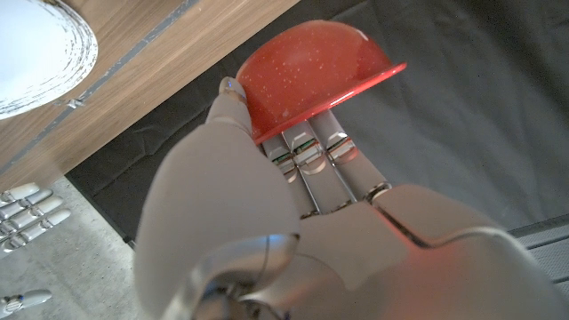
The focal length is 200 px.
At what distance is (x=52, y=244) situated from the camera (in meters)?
0.74

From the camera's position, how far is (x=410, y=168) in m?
0.59

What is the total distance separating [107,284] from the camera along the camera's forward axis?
2.738ft

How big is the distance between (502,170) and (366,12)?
542 millimetres

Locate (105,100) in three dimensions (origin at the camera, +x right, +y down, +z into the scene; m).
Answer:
(-0.360, -0.123, 0.407)

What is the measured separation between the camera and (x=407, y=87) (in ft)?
1.71

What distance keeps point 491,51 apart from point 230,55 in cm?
64.4

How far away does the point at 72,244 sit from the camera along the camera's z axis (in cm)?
78.0

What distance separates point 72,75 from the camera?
10.81 inches

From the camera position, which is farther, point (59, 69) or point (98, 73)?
point (98, 73)

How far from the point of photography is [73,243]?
782mm

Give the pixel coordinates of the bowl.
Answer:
(311, 67)

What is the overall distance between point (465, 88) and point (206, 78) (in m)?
0.69

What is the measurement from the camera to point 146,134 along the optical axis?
2.214 ft

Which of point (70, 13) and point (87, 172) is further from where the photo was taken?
point (87, 172)

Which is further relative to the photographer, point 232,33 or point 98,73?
point 232,33

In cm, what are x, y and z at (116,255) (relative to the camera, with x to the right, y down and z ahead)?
(-71.9, 36.5, 87.0)

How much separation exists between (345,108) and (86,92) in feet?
1.86
